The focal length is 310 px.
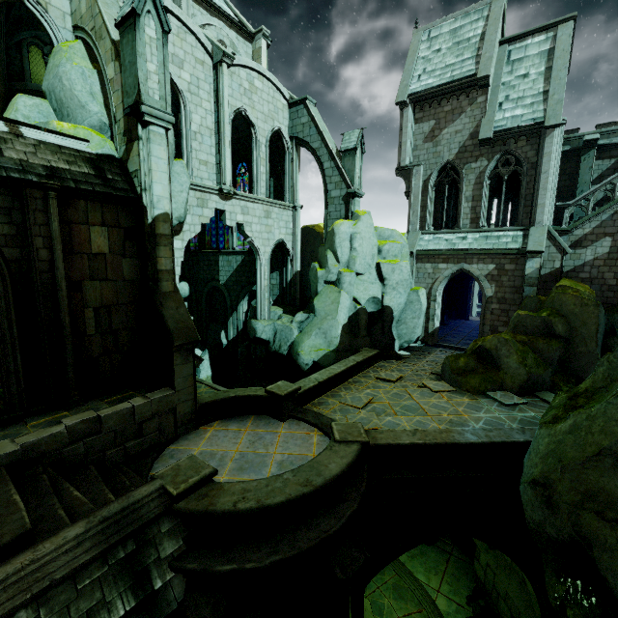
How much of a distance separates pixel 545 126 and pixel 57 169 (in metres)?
21.3

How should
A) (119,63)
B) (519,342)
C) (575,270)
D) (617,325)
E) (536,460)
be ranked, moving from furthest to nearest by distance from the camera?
(575,270)
(617,325)
(519,342)
(119,63)
(536,460)

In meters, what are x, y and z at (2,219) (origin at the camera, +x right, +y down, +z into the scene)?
(-7.07, -2.06, 7.12)

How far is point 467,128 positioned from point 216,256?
789 inches

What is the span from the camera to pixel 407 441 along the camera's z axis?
27.3 ft

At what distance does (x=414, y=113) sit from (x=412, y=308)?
13.0 meters

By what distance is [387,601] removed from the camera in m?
12.2

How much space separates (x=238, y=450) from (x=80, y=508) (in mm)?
3963

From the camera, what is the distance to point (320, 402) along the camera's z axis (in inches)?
480

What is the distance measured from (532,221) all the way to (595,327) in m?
6.82

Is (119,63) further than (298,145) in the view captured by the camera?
No

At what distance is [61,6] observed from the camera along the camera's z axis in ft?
34.4

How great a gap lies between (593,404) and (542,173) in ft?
48.7

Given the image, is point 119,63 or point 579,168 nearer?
point 119,63

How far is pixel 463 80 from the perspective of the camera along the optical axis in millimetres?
18234

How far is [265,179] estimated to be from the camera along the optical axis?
18.8 meters

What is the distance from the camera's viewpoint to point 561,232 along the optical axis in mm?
17156

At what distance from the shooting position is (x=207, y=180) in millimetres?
15703

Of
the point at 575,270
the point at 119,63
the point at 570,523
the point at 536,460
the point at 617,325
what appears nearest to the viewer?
the point at 570,523

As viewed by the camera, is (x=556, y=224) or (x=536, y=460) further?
(x=556, y=224)

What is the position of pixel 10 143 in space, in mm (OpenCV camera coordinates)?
(-7367, -4082, 7617)

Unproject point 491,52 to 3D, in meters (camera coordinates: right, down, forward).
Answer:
(10.36, -14.52, 17.50)

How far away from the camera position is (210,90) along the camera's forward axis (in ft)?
50.4
